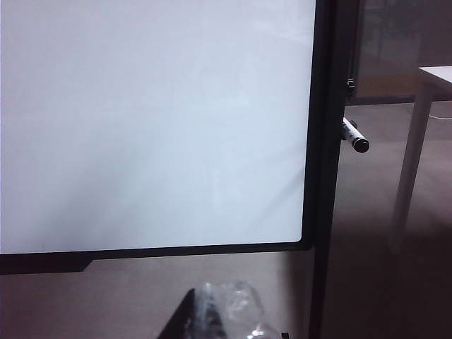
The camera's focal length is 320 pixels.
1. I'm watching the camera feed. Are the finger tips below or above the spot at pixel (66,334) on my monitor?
The finger tips appear above the spot at pixel (66,334) in the frame.
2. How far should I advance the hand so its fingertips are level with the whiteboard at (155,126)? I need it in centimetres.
Projected onto the approach axis, the distance from the fingertips to the whiteboard at (155,126) comes to 29.6 centimetres.
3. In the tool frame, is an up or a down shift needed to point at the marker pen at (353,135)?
In the gripper's frame, the vertical direction toward the marker pen at (353,135) is down.
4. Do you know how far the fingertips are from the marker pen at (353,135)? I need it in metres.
Straight-line range from the fingertips to the marker pen at (353,135): 0.308 metres.
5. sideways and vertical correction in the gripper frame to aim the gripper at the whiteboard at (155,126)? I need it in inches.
To line the gripper up with the whiteboard at (155,126) in its own frame, it should move 3.5 inches left and 3.1 inches down.
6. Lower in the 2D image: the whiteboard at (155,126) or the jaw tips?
In the 2D image, the jaw tips appear lower than the whiteboard at (155,126).
